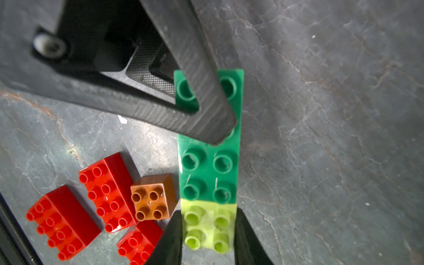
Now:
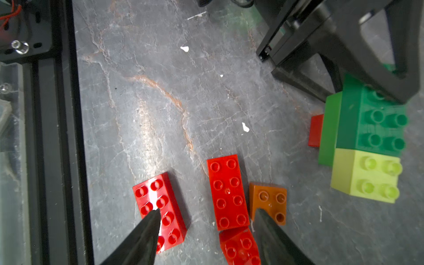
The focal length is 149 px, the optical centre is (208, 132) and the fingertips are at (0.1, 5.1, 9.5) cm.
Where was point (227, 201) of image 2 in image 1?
[106, 207]
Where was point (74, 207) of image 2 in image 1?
[9, 229]
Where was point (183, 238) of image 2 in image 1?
[87, 242]
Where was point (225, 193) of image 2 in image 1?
[104, 200]
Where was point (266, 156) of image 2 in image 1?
[152, 146]
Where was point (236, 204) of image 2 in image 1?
[114, 209]
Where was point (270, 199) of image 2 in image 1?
[146, 197]
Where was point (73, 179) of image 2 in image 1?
out of view
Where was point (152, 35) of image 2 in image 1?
out of view
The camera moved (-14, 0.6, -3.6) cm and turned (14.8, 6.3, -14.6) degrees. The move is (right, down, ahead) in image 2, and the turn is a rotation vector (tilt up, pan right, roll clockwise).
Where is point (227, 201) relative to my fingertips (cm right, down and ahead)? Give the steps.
Same point in image 1: (106, 207)
Lens distortion: small
Corrected for the turn = (106, 207) rotated by (-14.8, -6.3, 14.6) degrees = (32, 234)
Disparity in x = 32 - 227 = -195 px
Pixels from centre = 32 - 208 = -176 px
Depth = (focal length · move right - pixels from centre · move ahead) / disparity = (149 · (-14) - (-176) · (-3.6)) / (-195) = (-2086 - 633.6) / (-195) = -2719.6 / (-195) = 13.9 cm
Right of the camera ≈ 1.8 cm
Down from the camera ≈ 6.0 cm
Offset = (right, down, depth) - fingertips = (1.8, 6.0, 13.9) - (0.1, 5.1, 9.5) = (1.7, 0.9, 4.4) cm
Is that point where the fingertips would close? no
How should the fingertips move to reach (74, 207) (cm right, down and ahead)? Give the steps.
Same point in image 1: (9, 229)
Lens distortion: small
Corrected for the turn = (9, 229) rotated by (-14.8, -6.3, 14.6) degrees = (-134, 239)
Disparity in x = -134 - 74 = -208 px
Pixels from centre = -134 - 208 = -342 px
Depth = (focal length · move right - pixels from centre · move ahead) / disparity = (149 · (-14) - (-342) · (-3.6)) / (-208) = (-2086 - 1231.2) / (-208) = -3317.2 / (-208) = 15.9 cm
Right of the camera ≈ -14.3 cm
Down from the camera ≈ 7.5 cm
Offset = (right, down, depth) - fingertips = (-14.3, 7.5, 15.9) - (0.1, 5.1, 9.5) = (-14.4, 2.4, 6.4) cm
Is that point where the fingertips would close? no
